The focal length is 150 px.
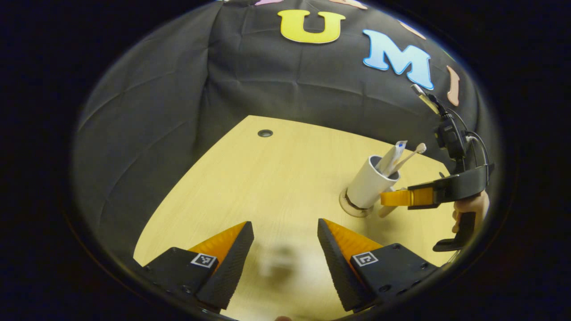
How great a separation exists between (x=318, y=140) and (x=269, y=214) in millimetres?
339

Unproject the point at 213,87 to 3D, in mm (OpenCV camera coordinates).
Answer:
(-415, -486, 626)

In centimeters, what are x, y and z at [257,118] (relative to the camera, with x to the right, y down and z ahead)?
(-12.5, -21.8, 58.7)

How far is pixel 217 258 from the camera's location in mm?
67

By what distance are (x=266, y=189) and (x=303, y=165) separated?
0.429 ft

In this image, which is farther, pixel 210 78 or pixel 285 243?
pixel 210 78

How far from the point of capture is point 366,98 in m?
0.489

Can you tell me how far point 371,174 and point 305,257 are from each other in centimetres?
20.7

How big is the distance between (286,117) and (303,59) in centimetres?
32.8

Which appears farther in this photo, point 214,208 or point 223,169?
point 223,169

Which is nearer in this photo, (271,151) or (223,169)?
(223,169)

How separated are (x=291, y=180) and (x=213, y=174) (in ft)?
0.655

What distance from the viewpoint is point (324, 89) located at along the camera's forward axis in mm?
525

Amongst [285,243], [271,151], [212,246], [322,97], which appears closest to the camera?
[212,246]

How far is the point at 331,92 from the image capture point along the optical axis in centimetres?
52.5

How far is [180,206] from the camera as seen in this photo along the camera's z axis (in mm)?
245

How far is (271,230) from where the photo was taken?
9.33 inches

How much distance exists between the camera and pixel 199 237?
0.201 metres

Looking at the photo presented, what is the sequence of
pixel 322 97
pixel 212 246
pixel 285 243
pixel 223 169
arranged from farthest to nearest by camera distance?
pixel 322 97, pixel 223 169, pixel 285 243, pixel 212 246

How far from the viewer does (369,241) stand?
81mm

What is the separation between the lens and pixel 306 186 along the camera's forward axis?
0.329m

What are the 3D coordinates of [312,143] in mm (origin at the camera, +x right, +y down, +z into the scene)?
(93, -70, 471)

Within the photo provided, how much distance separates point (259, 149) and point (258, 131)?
11.6 cm
